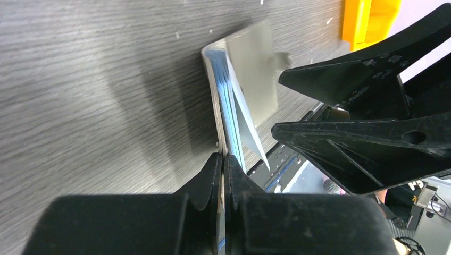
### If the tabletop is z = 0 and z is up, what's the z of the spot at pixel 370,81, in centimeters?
about 10.8 cm

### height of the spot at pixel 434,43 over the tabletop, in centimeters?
about 13.9 cm

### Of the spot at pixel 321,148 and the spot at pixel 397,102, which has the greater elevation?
the spot at pixel 397,102

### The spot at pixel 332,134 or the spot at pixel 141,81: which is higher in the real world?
the spot at pixel 332,134

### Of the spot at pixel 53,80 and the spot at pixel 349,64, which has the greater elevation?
the spot at pixel 349,64

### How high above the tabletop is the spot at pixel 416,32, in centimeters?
about 12.8 cm

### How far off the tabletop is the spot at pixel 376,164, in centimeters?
about 12.9 cm

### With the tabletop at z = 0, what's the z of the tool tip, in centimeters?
about 4.7 cm

